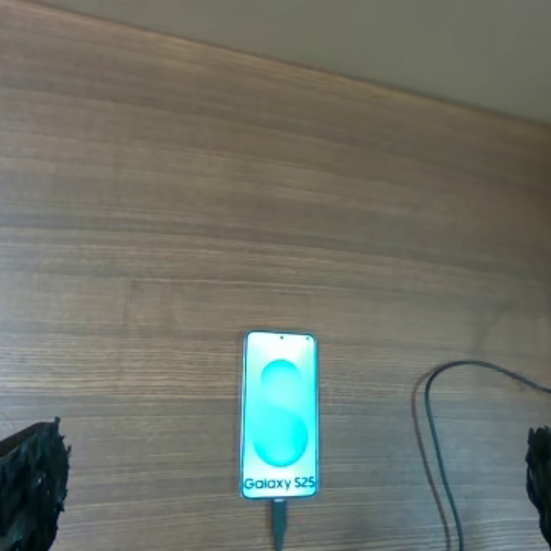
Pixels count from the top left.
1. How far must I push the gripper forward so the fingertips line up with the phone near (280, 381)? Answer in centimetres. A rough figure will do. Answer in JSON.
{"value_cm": 30}
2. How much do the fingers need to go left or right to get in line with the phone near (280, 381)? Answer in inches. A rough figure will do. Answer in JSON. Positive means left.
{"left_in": 1}
